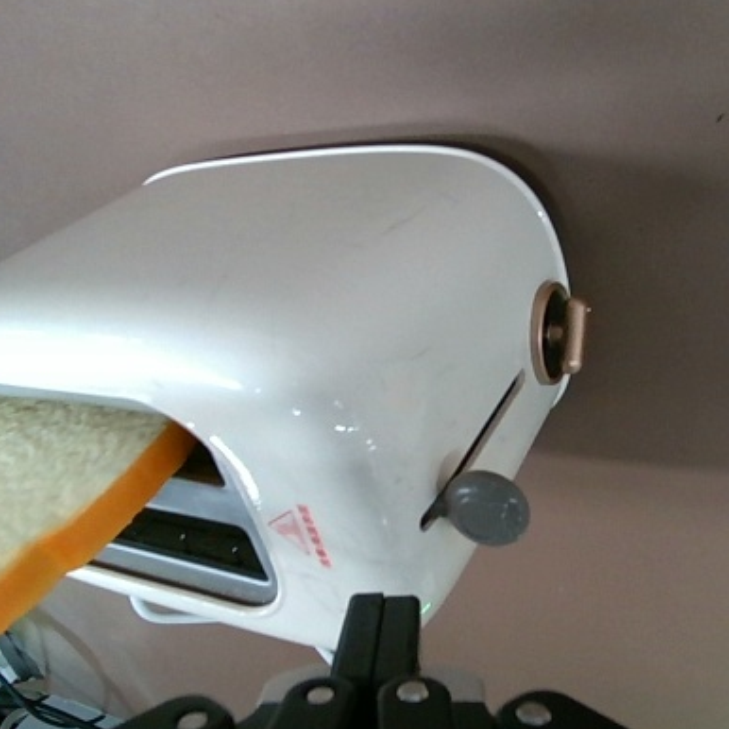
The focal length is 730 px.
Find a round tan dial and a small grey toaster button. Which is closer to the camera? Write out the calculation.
Round tan dial: at (556, 333), depth ≈ 27.5 cm
Small grey toaster button: at (490, 508), depth ≈ 19.8 cm
Compare the depths: 19.8 < 27.5
Closer: small grey toaster button
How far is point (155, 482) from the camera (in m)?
0.222
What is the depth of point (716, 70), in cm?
24.5
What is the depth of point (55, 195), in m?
0.423
